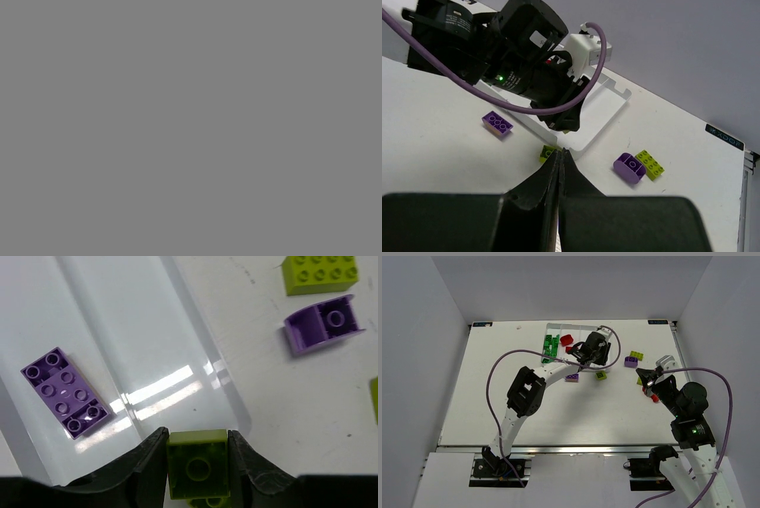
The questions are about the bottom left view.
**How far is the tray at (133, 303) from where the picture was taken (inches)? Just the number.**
8.8

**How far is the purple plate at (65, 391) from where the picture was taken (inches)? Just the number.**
7.5

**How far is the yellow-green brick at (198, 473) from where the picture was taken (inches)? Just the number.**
5.3

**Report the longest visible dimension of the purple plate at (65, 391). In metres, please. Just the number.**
0.065

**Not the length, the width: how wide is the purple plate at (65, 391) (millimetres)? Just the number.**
33

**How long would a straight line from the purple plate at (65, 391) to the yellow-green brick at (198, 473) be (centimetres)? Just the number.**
12.3

